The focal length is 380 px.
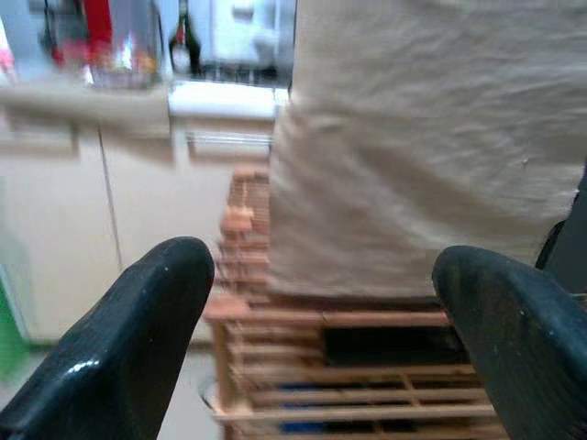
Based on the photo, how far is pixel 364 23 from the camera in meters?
0.29

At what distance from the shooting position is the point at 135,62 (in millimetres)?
763

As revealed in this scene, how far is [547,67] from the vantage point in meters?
0.31

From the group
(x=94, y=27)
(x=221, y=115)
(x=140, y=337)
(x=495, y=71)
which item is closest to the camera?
(x=140, y=337)

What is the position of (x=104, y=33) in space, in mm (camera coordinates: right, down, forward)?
(-501, -496, 980)

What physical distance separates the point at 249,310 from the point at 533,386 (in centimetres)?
40.0

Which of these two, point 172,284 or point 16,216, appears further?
point 16,216

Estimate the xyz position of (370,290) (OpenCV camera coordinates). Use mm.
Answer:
(86, 79, 424)

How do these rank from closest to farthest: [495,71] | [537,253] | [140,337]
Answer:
[140,337]
[495,71]
[537,253]

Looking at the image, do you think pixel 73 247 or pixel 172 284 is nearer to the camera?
pixel 172 284

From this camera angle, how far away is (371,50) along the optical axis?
30.2cm

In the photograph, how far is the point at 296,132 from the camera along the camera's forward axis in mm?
342

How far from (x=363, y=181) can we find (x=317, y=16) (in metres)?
0.15

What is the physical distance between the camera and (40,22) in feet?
3.67

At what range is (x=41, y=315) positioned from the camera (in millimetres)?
1018

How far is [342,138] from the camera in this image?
0.34 m

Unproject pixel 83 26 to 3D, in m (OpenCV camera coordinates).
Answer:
(-0.585, -0.543, 1.031)

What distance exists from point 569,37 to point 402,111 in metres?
0.14

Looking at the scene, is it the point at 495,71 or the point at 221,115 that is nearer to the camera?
the point at 495,71

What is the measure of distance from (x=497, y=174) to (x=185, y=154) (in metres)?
0.65

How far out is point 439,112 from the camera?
0.33m

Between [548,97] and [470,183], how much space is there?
0.315 ft

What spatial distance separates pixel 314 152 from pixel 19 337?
1.10 m
